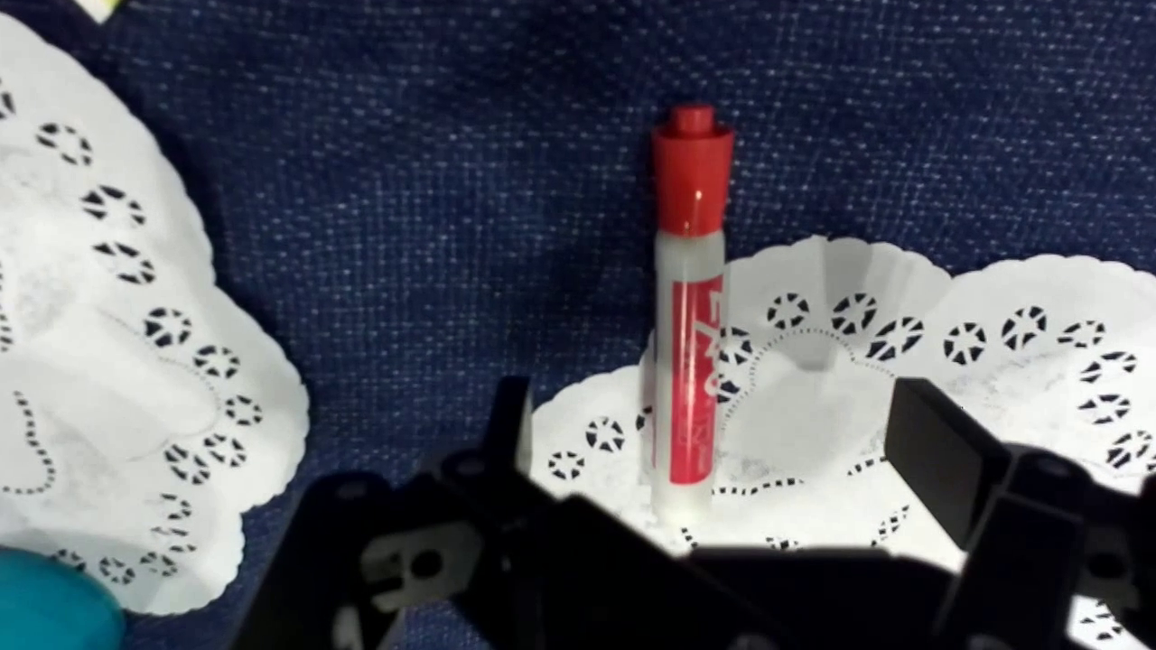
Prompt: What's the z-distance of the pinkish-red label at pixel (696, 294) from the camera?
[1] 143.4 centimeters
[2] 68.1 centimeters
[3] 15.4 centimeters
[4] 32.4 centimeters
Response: [3] 15.4 centimeters

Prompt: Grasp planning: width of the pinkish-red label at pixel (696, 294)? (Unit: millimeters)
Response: 11 millimeters

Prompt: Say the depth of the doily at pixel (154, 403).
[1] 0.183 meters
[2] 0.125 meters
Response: [1] 0.183 meters

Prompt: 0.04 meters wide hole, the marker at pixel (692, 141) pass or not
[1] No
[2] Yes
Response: [2] Yes

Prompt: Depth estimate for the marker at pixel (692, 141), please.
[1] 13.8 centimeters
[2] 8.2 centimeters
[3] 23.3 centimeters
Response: [1] 13.8 centimeters

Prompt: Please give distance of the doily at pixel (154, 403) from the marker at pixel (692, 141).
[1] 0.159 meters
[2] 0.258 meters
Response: [1] 0.159 meters

